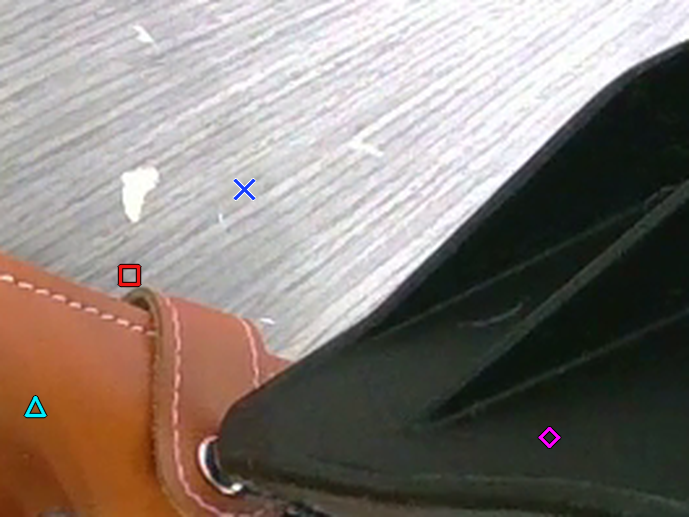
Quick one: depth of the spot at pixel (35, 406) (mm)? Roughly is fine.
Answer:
142 mm
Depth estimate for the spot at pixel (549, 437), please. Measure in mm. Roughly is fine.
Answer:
124 mm
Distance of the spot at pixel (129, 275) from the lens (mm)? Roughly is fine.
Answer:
188 mm
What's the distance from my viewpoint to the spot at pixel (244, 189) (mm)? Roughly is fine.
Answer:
213 mm
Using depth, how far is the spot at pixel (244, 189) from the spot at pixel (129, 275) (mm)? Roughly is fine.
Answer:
34 mm
